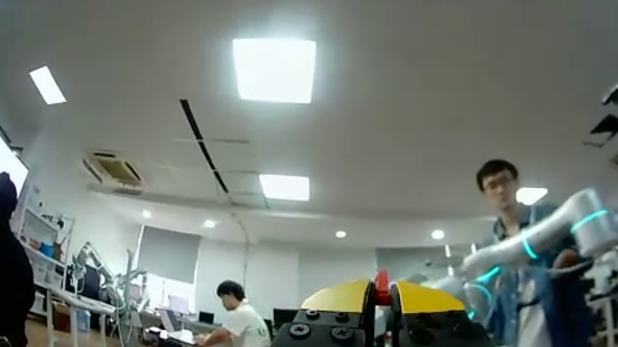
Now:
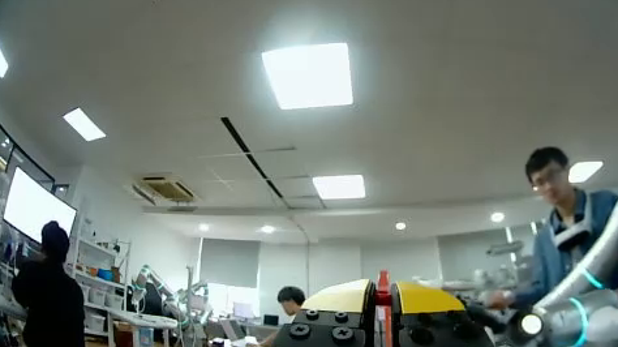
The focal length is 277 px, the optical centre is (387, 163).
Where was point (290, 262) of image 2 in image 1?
[228, 260]
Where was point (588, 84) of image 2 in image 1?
[542, 112]
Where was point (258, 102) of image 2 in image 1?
[220, 88]
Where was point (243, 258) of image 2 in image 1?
[182, 251]
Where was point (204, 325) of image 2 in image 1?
[140, 313]
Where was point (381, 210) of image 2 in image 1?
[323, 216]
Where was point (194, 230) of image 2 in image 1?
[137, 216]
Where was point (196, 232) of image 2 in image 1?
[138, 219]
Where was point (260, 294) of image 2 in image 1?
[196, 290]
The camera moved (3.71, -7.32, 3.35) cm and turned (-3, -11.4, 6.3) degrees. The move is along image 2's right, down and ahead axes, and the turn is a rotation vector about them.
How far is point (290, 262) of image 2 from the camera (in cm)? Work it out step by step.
Match in image 1: (228, 260)
Lens distortion: too large to triangulate
Depth ≈ 501.7 cm
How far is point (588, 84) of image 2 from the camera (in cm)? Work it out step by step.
Match in image 1: (542, 112)
Lens distortion: too large to triangulate
Depth ≈ 198.5 cm
